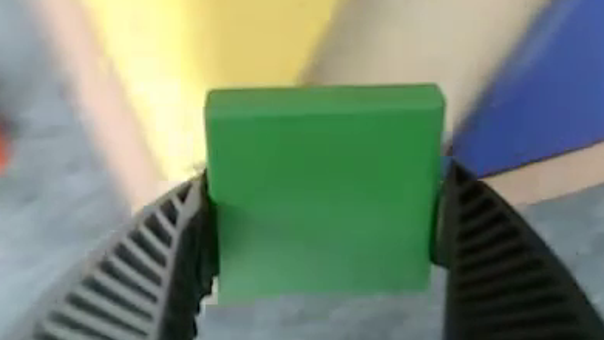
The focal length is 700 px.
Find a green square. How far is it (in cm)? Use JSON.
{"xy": [323, 172], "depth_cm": 11.2}
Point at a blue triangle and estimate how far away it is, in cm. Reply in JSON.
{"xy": [573, 90], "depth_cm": 14.4}
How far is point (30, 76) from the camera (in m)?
0.145
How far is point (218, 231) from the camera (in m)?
0.118
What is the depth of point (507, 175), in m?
0.151
